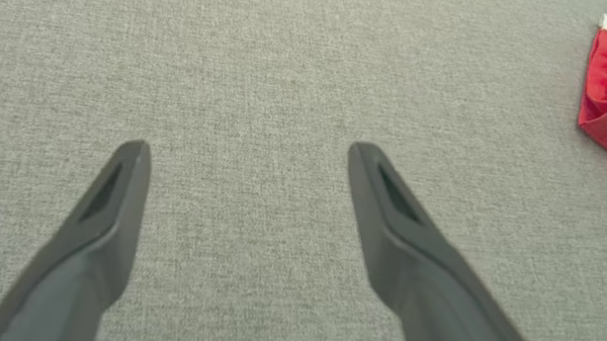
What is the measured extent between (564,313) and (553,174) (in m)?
0.066

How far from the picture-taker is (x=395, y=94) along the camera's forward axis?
24.3 centimetres

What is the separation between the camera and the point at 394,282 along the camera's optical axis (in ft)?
0.273

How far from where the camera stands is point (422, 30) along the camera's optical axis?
283 mm

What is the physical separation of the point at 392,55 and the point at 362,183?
0.585ft

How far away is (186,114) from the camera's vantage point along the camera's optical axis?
19.8 centimetres

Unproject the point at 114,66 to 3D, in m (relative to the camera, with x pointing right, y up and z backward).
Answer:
(-0.080, 0.044, -0.199)

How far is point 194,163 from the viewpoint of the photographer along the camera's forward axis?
0.619 feet

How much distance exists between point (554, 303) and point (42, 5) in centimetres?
25.2

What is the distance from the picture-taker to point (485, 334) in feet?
0.225

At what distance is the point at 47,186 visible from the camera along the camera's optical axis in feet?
0.543

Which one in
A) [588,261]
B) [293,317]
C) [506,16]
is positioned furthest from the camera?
[506,16]

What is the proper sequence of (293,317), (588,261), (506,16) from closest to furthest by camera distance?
(293,317) < (588,261) < (506,16)

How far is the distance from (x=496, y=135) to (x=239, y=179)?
13.2 cm

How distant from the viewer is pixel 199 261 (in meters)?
0.173

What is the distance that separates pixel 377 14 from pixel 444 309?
23.3 centimetres

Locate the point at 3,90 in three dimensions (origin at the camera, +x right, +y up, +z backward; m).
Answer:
(-0.116, 0.031, -0.177)

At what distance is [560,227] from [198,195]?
0.525 feet

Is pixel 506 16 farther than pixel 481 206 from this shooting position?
Yes

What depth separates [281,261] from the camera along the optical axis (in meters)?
0.184

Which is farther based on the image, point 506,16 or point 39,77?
point 506,16

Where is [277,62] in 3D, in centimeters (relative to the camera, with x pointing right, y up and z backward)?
(-1.2, 5.1, -23.0)

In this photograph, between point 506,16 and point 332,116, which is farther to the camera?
point 506,16
